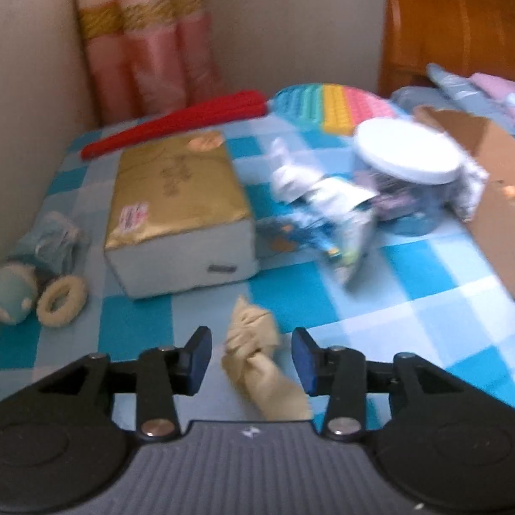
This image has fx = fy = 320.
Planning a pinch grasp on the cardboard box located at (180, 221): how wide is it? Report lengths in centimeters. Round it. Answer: 10
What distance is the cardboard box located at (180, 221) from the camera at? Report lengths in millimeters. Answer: 193
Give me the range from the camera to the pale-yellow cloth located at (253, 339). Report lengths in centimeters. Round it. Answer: 16
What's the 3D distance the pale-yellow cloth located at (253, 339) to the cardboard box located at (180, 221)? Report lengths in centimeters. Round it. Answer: 9
